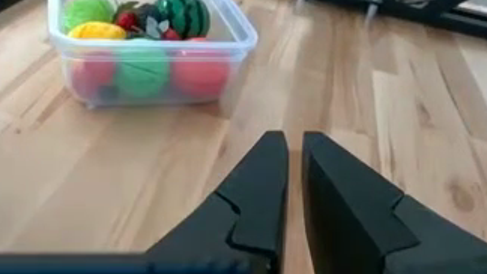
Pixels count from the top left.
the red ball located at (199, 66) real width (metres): 0.049
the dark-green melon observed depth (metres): 0.478
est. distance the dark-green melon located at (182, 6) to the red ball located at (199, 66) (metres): 0.103
